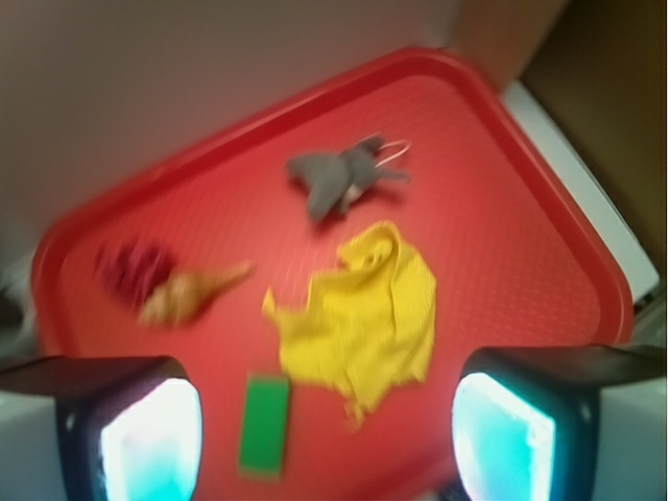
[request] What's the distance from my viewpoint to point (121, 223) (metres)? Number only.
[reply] 0.286
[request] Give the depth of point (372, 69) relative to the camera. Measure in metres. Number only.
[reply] 0.290
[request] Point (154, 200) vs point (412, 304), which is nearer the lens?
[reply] point (412, 304)
